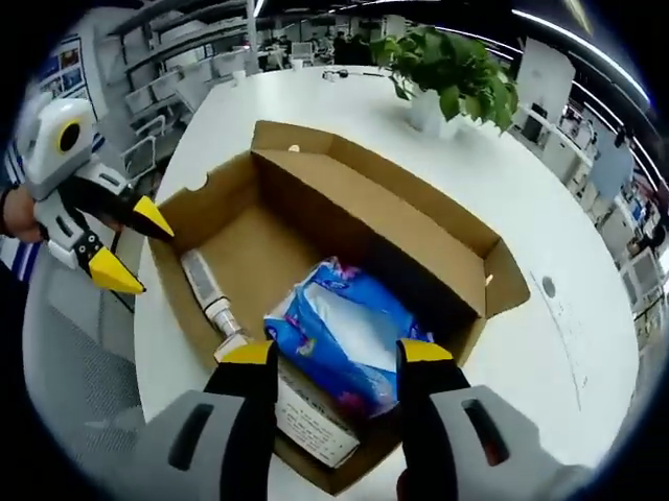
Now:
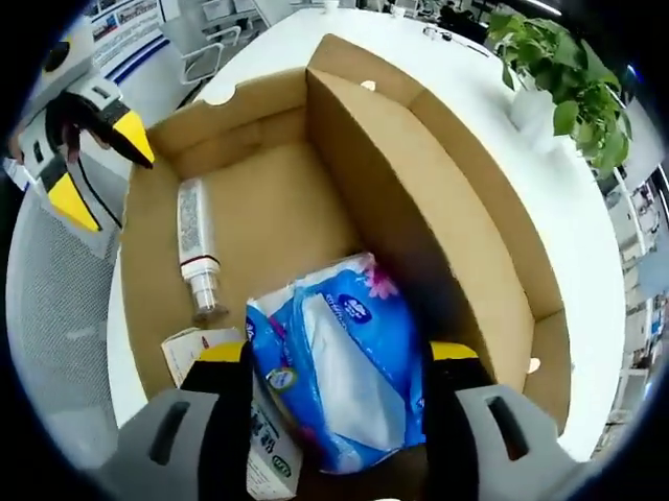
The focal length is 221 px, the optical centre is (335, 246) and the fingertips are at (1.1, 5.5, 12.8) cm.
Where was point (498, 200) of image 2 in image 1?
[410, 191]
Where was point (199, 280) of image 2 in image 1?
[221, 315]
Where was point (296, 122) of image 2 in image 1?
[253, 188]
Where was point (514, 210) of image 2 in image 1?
[426, 192]
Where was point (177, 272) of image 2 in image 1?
[203, 317]
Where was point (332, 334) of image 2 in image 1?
[330, 301]
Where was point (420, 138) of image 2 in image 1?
[340, 171]
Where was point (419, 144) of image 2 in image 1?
[341, 176]
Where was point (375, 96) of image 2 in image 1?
[302, 155]
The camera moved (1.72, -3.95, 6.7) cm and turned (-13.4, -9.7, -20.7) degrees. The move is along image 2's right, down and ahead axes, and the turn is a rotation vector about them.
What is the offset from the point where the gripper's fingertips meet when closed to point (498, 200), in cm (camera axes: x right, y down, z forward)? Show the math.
Match in image 1: (410, 191)
Lens distortion: too large to triangulate
Depth ≈ 17.3 cm
Right of the camera ≈ 16.2 cm
Down from the camera ≈ -4.6 cm
Offset = (right, down, depth) - fingertips = (16.2, -4.6, 17.3) - (1.1, 5.5, 12.8) = (15.1, -10.1, 4.5) cm
Between the fingers? no
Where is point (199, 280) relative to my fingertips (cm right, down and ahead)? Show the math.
Match in image 1: (221, 315)
Lens distortion: significant, but it mostly cancels in the depth
Corrected for the turn = (221, 315) rotated by (13.4, 9.7, 20.7) degrees = (260, 226)
Shift in x = 260 - 199 = 61 px
Pixels from centre = 260 - 335 = -75 px
Depth = (focal length × move right - pixels from centre × move ahead) / shift = (221 × 1.72 - (-75) × 6.7) / 61 = (380.12 - (-502.5)) / 61 = 882.62 / 61 = 14.5 cm
Right of the camera ≈ -10.5 cm
Down from the camera ≈ 2.6 cm
Offset = (right, down, depth) - fingertips = (-10.5, 2.6, 14.5) - (1.1, 5.5, 12.8) = (-11.6, -2.9, 1.7) cm
Between the fingers? no
